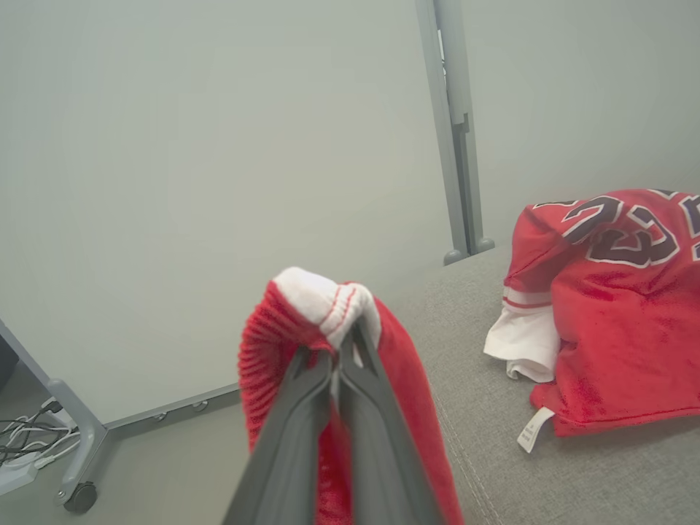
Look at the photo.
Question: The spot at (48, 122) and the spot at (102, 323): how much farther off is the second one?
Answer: Approximately 14.4 cm

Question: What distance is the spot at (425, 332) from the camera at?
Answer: Approximately 40.2 cm

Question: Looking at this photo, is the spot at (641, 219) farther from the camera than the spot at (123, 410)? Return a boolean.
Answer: False

